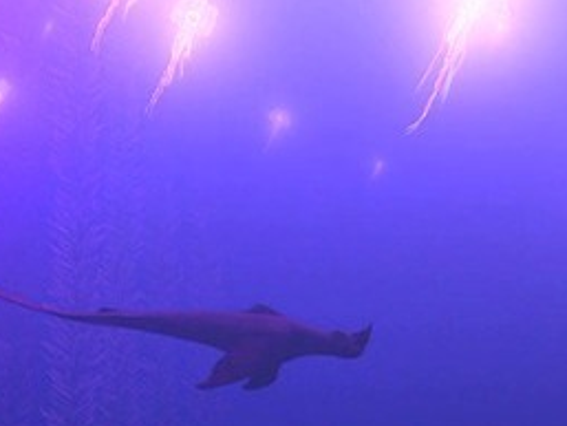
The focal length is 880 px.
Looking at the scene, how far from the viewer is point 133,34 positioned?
28142 mm

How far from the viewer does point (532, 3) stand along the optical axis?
2931cm

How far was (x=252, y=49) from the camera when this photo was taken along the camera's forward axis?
33.5 m

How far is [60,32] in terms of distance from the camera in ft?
43.8

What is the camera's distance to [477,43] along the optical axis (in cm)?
3318

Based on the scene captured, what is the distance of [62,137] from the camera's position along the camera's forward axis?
13.7 metres

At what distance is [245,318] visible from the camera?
4358mm
